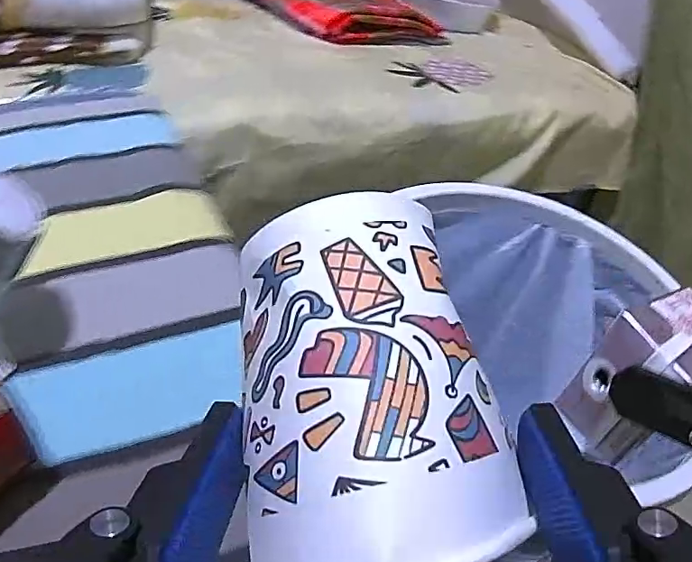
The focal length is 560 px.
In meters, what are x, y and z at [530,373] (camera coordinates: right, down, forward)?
(0.139, 0.071, 0.401)

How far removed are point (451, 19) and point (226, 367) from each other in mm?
996

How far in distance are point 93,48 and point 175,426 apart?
575mm

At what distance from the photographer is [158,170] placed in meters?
0.318

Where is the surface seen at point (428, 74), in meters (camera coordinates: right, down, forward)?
(0.116, -0.299, 0.761)

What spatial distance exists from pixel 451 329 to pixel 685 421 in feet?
0.298

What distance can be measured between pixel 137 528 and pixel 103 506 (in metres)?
0.112

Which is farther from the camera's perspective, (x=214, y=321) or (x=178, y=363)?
(x=214, y=321)

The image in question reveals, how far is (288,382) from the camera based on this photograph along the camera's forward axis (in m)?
0.104

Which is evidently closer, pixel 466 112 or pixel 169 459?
pixel 169 459

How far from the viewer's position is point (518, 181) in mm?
796

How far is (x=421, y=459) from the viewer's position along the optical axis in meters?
0.091

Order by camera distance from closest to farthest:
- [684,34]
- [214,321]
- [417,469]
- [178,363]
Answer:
[417,469], [178,363], [214,321], [684,34]

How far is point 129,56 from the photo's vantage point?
610mm

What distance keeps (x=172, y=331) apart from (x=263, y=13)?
2.564ft

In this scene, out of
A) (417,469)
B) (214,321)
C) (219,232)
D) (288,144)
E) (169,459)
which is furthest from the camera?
(288,144)

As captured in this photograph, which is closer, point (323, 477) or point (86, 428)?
point (323, 477)

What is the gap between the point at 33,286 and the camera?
23.1cm

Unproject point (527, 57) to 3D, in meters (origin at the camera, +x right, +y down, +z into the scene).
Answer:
(0.339, -0.425, 0.955)

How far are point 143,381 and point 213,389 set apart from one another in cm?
2.8

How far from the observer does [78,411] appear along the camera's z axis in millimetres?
191

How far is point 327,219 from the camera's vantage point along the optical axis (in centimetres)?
12.1

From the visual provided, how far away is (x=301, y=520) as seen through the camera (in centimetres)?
9.0
